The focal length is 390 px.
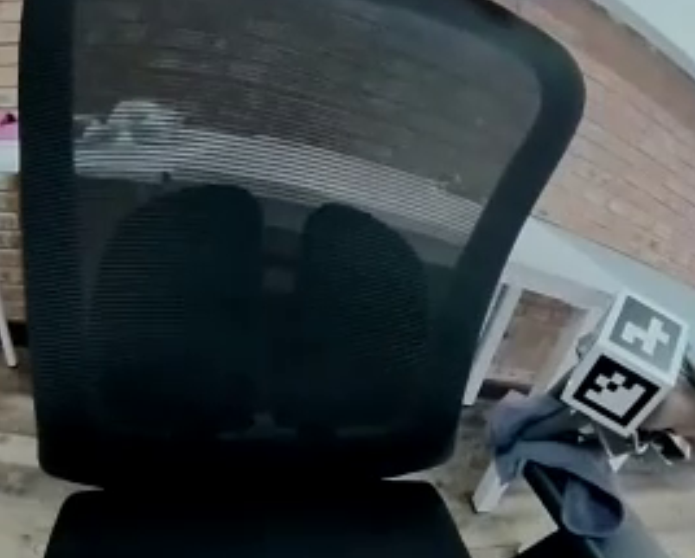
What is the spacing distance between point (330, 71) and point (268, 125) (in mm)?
67

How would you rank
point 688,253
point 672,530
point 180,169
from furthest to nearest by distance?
point 688,253, point 672,530, point 180,169

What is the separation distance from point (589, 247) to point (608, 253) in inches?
4.75

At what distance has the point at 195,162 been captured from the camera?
33.6 cm

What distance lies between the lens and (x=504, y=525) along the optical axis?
0.902m

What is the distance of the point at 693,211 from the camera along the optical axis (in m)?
1.150

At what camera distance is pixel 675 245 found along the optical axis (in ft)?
3.950

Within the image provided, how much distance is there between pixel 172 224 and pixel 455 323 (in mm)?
274

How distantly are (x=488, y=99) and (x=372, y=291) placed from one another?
0.214 m

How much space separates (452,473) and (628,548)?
94.9 centimetres

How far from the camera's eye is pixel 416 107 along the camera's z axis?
1.164 ft

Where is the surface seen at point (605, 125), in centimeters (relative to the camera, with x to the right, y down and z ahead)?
(75.4, -53.7, 106.9)

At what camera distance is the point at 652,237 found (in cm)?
120.0

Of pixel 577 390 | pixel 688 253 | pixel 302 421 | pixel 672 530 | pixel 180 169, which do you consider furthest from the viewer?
pixel 688 253

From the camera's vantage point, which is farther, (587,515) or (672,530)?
(672,530)

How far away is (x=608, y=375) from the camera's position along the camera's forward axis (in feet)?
0.722

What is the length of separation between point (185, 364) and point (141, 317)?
0.180 ft

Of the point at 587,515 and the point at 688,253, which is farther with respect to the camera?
the point at 688,253

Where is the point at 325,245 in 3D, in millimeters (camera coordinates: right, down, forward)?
(-19, -30, 363)

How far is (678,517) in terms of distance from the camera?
3.061 feet

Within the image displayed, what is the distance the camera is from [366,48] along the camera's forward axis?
34.0 cm

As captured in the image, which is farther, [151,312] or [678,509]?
[678,509]

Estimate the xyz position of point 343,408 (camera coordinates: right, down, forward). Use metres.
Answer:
(-0.008, 0.132, 0.398)
